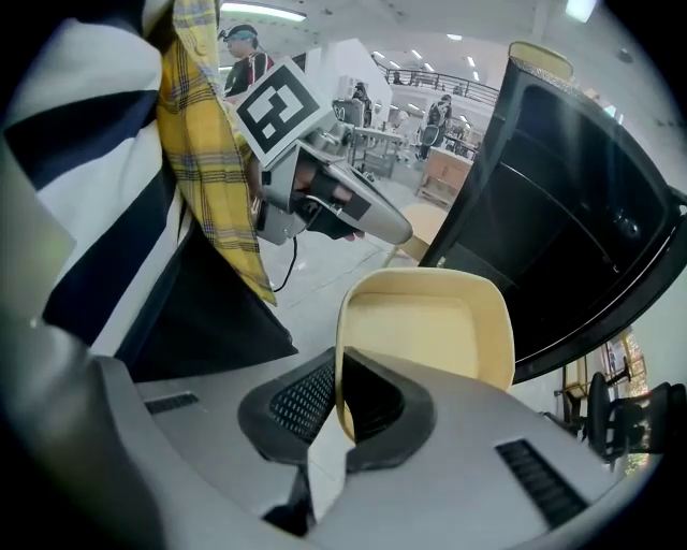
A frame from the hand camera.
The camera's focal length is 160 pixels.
Is the surface at x=333, y=261 further away from the camera than the surface at x=297, y=295? yes
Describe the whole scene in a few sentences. This is a wide, curved view from a gripper in a large, bright indoor room. An open container is held in the gripper's jaws, and a person in a checked shirt stands close by on the left next to another device with a square black and white marker. People, tables and a railing can be seen further back.
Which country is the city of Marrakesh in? Marrakesh is in Morocco.
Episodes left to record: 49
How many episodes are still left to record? There are 49 episodes left to record.
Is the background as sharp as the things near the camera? No, the people and furniture in the background look softer and less detailed than the things close to the camera.
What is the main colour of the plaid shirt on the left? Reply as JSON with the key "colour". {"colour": "yellow"}
What's the distance from my viewpoint to the surface at x=329, y=203, in inches? Answer in a sentence. From the lens, the surface at x=329, y=203 is about 5.1 in away.
Where along the depth axis is the empty beige container at x=424, y=328, counting from the camera, in inches? Answer in a sentence. Seen from the camera, the empty beige container at x=424, y=328 lies at a depth of 5.9 in.
